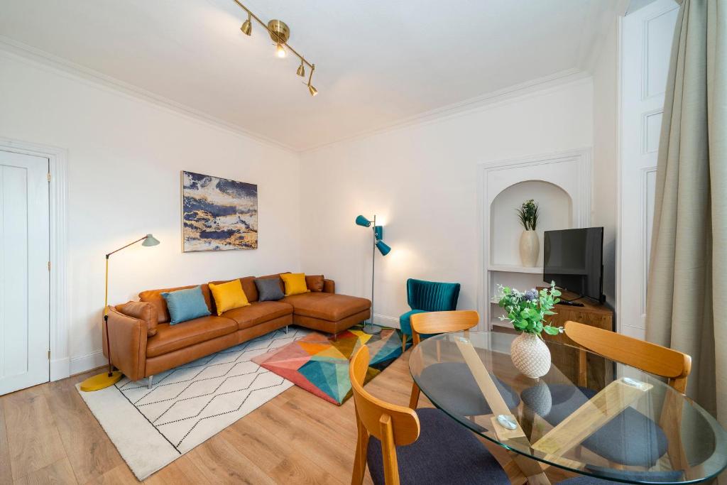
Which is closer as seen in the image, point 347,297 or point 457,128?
point 457,128

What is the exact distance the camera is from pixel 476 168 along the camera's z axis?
3.38m

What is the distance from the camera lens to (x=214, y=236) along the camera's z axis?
382 cm

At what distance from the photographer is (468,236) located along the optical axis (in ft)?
11.2

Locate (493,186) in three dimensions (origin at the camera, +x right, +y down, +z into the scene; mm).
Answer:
(1609, -693, 3285)

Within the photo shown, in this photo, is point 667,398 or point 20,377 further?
point 20,377

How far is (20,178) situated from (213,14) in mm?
2316

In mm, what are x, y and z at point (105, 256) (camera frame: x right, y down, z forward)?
(-2806, 154, 2893)

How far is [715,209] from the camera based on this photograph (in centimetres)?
122

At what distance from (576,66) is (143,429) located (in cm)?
495

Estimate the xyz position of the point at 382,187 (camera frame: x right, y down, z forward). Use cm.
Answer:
(29, -85, 415)

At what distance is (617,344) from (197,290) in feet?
12.8

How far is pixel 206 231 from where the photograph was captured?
374cm

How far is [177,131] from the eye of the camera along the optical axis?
3.46 meters

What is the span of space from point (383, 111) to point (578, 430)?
364cm

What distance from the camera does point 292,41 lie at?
2.35 m

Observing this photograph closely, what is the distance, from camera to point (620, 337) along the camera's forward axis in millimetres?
1515

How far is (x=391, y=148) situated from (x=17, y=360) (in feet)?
15.3

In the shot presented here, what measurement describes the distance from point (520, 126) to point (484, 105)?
0.52 metres

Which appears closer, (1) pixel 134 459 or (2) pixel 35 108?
(1) pixel 134 459

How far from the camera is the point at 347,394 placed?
2.31 meters

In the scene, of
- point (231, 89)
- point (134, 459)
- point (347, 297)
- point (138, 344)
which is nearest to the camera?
point (134, 459)

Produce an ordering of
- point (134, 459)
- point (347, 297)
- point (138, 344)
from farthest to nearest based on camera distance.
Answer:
point (347, 297) > point (138, 344) > point (134, 459)
